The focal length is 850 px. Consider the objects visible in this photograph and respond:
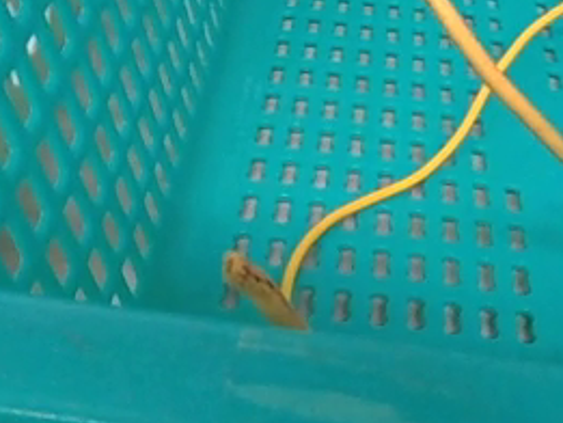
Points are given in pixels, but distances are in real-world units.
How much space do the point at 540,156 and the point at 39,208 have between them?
15.5 centimetres

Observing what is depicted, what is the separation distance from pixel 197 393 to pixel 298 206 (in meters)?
0.164

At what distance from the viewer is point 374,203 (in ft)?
0.759

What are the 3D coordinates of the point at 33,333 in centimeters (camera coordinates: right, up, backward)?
(-2.1, -1.0, -7.2)

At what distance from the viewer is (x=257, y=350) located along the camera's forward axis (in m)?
0.068

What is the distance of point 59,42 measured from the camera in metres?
0.153

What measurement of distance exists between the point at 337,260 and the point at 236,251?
0.088ft

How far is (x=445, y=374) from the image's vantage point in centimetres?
6.7

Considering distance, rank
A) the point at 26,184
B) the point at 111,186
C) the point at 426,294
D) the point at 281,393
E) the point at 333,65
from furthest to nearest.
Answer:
the point at 333,65
the point at 426,294
the point at 111,186
the point at 26,184
the point at 281,393

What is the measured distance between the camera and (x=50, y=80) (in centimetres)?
14.9

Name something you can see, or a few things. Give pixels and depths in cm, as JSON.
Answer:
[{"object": "teal basket", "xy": [283, 378], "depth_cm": 6.7}]

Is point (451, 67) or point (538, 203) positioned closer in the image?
point (538, 203)

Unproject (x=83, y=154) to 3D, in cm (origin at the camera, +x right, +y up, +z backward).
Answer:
(-3.7, 1.1, -16.2)

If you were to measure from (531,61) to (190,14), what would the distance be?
0.116 meters

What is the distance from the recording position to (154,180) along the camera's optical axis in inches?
7.87

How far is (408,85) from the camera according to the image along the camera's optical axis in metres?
0.272

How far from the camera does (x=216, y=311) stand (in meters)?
0.198

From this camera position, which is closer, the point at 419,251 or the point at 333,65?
the point at 419,251
